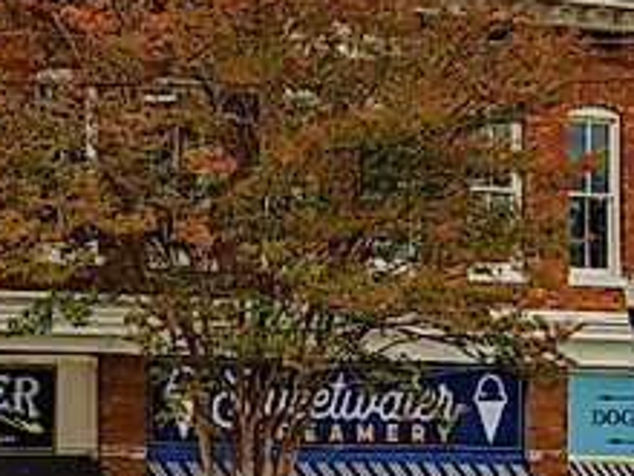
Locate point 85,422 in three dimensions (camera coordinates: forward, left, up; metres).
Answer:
(39.30, 2.76, -2.19)

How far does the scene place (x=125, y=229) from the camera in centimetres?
3544

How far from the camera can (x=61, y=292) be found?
37.1 metres

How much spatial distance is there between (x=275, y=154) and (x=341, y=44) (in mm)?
2018

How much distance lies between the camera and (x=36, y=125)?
3636 cm

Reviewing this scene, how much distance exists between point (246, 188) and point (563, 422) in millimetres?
8924

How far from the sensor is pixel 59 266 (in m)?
36.7

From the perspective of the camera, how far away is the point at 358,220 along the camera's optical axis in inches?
1410

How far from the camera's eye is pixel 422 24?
121 feet

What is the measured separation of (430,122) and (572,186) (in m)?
7.50

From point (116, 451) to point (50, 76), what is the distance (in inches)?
193

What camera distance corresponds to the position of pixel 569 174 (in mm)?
37739

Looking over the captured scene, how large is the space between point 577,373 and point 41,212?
931 cm

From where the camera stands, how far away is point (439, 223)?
1424 inches

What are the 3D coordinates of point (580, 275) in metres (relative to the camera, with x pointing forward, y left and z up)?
(43.09, -3.43, -0.49)

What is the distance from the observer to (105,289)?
3750 centimetres

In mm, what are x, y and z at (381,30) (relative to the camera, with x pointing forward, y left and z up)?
(36395, -713, 2282)

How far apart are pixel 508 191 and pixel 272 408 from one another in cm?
561
